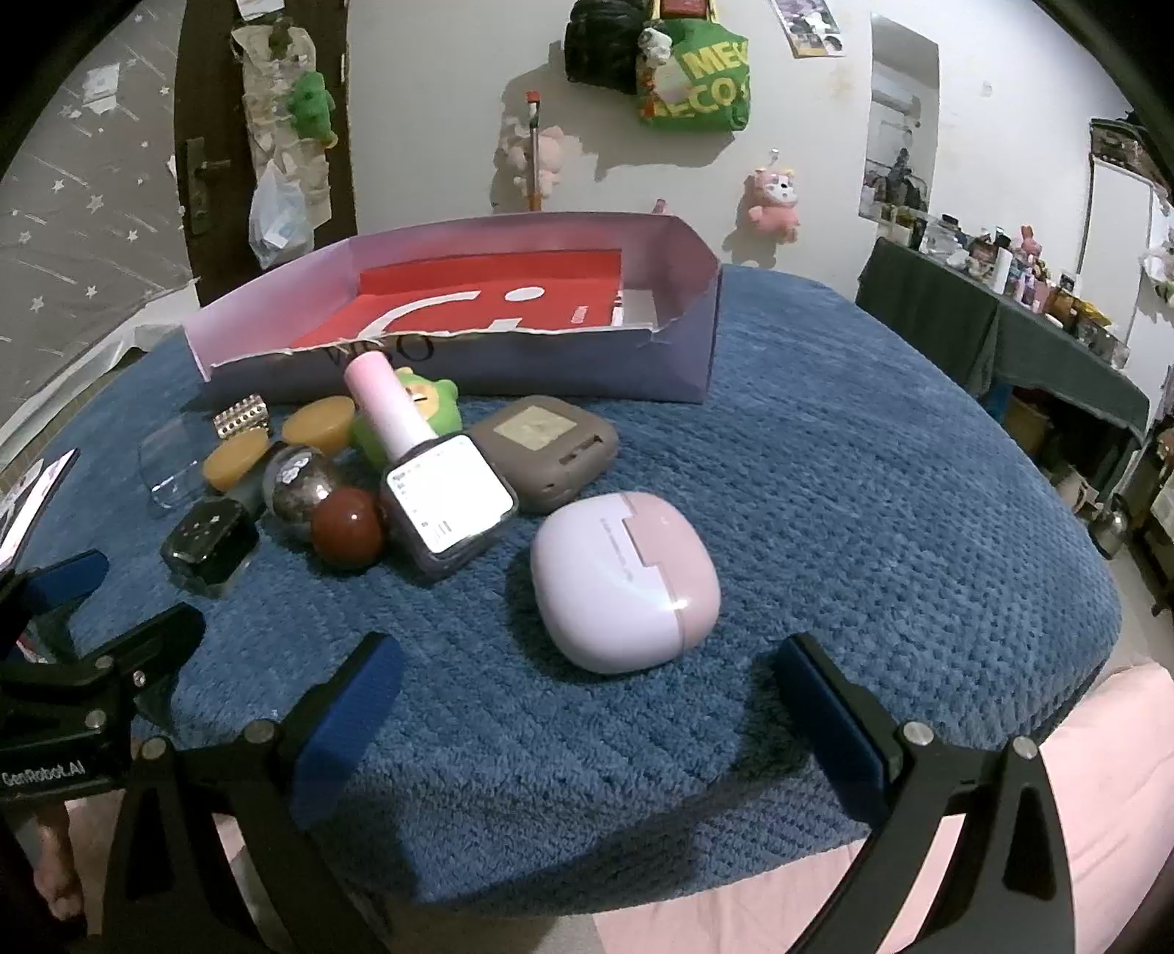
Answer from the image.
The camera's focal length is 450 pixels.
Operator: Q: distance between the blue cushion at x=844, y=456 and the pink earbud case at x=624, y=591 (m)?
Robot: Looks like 0.141 m.
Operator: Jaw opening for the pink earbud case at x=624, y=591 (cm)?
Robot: roughly 4.5 cm
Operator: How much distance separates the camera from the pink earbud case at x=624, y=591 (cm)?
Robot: Close to 10.2 cm.
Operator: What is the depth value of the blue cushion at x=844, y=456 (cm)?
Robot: Approximately 18.1 cm.
